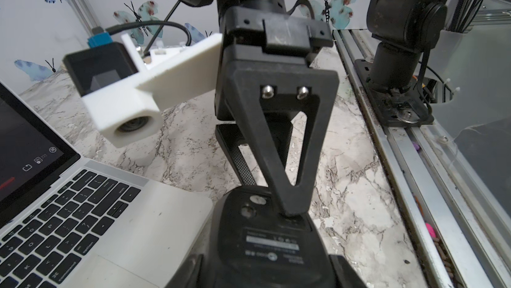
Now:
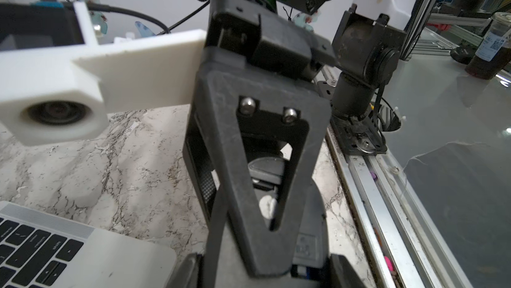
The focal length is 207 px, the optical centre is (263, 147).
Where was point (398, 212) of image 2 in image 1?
[445, 182]
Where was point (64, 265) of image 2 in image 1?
[126, 204]
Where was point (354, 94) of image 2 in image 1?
[395, 64]
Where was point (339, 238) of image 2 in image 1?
[373, 202]
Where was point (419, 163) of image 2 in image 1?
[476, 134]
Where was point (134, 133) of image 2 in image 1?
[182, 111]
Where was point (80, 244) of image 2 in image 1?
[138, 190]
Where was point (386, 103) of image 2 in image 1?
[437, 76]
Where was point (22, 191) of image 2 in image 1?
[99, 153]
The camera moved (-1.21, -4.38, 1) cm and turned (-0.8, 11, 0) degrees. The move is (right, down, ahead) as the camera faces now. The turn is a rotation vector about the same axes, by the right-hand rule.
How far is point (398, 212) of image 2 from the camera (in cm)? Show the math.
Same point in image 1: (445, 182)
Lens distortion: small
Without the rotation = (445, 182) rotated by (0.8, -11, 0) degrees = (384, 175)
Parallax in y = 175 - 212 = -37 px
Pixels from centre = 175 - 147 = 28 px
Depth = (focal length * move down - pixels from centre * move ahead) / parallax = (207 * (-4.38) - 28 * 1) / (-37) = (-906.66 - 28) / (-37) = -934.66 / (-37) = 25.3 cm
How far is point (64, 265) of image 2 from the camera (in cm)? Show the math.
Same point in image 1: (126, 204)
Lens distortion: small, but non-square pixels can throw off triangulation
Depth ≈ 18.9 cm
